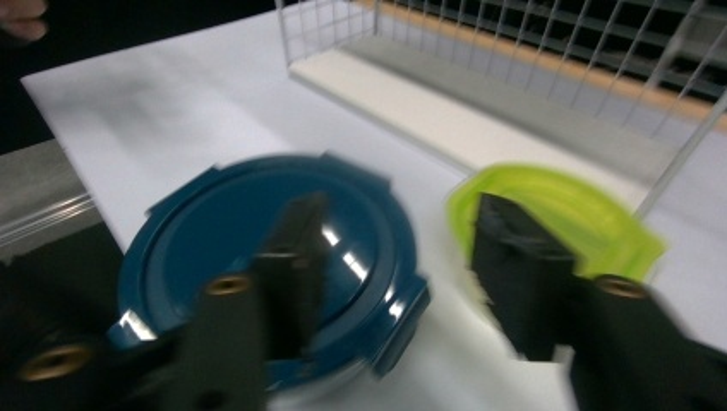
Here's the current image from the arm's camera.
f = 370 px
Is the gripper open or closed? Open
What's the depth of the spot at pixel (273, 65) in this frame, in cm? Just the number. 48.9
Which of the spot at pixel (83, 151) and the blue lid at (230, 232) is the camera farther from? spot at pixel (83, 151)
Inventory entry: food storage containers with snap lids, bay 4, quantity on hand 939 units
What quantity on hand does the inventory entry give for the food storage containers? The entry gives a quantity on hand of 939 units.
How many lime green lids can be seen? One
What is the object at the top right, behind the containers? A wire mesh rack or basket
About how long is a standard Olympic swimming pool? A standard Olympic swimming pool is 50 metres long.
Estimate the distance from the camera to the spot at pixel (570, 96). Give it in cm. Just the number. 42.0
